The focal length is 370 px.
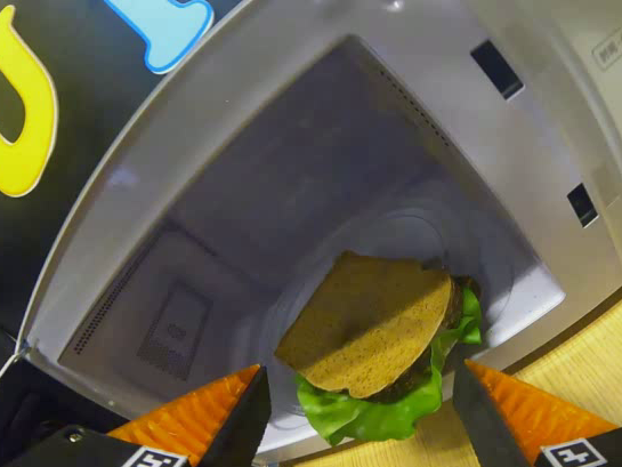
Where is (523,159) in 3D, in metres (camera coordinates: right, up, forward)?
(0.074, 0.030, 0.114)

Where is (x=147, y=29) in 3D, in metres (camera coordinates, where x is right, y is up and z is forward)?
(-0.217, 0.289, 0.372)

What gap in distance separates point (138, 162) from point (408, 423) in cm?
16.3

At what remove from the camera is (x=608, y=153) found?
9.2 centimetres

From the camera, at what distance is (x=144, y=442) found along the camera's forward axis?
8.6 centimetres

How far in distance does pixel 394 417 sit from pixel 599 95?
162 millimetres

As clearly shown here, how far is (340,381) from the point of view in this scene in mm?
166

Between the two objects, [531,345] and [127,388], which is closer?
[531,345]

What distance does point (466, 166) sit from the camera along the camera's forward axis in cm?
12.3

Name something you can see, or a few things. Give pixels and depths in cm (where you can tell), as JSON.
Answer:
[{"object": "turntable", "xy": [408, 239]}, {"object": "sandwich", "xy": [379, 341], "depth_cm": 16.9}, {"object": "open microwave", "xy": [556, 27], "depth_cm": 7.0}]

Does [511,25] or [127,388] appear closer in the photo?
[511,25]

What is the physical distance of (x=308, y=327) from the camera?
0.700 feet

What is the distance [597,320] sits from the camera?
159 mm

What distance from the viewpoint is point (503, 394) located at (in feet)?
0.338

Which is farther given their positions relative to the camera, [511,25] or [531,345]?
[531,345]

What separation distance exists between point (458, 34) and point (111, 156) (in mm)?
128

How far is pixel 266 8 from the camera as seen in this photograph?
0.313ft

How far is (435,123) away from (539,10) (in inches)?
2.17
